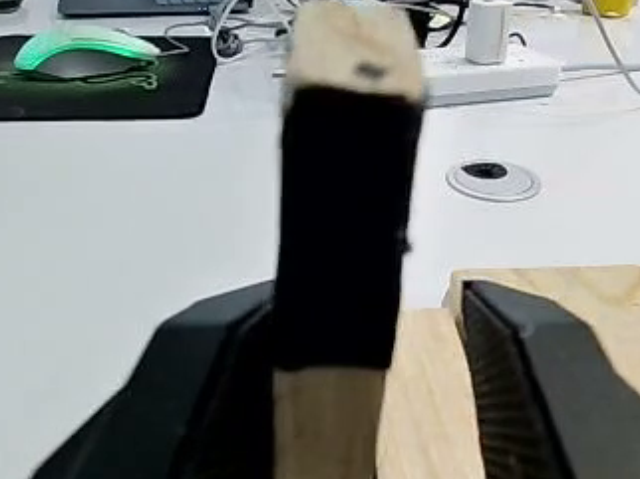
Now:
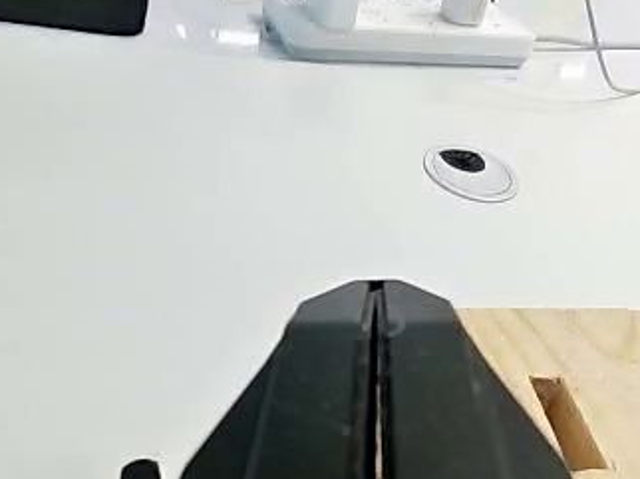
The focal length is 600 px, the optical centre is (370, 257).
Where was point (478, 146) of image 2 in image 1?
[501, 158]
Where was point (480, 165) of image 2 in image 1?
[502, 173]
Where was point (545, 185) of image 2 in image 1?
[569, 185]
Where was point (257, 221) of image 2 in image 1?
hidden
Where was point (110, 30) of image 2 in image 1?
[178, 115]
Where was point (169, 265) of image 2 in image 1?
[209, 274]
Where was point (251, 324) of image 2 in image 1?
hidden
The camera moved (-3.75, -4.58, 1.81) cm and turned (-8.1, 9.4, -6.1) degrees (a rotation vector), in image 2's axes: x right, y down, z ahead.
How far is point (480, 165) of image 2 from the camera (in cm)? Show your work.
Same point in image 1: (502, 173)
Lens distortion: small
With the camera's turn undone = (502, 173) rotated by (8.1, -9.4, 6.1) degrees = (417, 97)
Parallax in y = 97 - 165 = -68 px
Pixels from centre = 97 - 257 = -160 px
Depth = (focal length * move down - pixels from centre * move ahead) / parallax = (600 * (-4.58) - (-160) * 1.81) / (-68) = (-2748 - (-289.6)) / (-68) = -2458.4 / (-68) = 36.2 cm
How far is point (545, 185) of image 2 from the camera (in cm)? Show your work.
Same point in image 1: (569, 185)
Lens distortion: small
With the camera's turn undone = (569, 185) rotated by (8.1, -9.4, 6.1) degrees = (479, 118)
Parallax in y = 118 - 185 = -67 px
Pixels from centre = 118 - 257 = -139 px
Depth = (focal length * move down - pixels from centre * move ahead) / parallax = (600 * (-4.58) - (-139) * 1.81) / (-67) = (-2748 - (-251.59)) / (-67) = -2496.41 / (-67) = 37.3 cm
